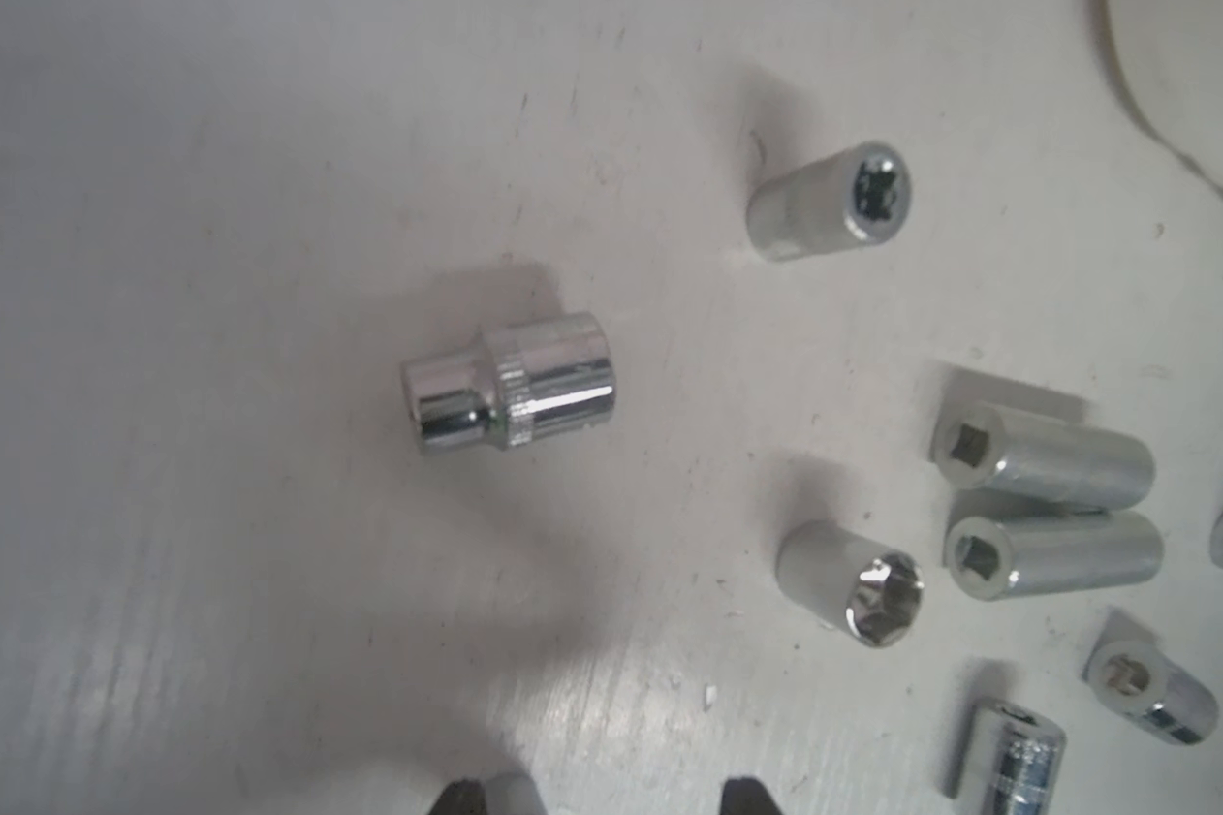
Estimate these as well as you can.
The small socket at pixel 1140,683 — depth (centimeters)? roughly 15.9 centimeters
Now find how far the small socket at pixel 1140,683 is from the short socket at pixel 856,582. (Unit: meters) roughly 0.107 meters
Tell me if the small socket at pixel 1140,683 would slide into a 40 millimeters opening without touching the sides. yes
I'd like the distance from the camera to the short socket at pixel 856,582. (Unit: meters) roughly 0.114 meters
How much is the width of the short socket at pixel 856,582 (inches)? roughly 0.6 inches
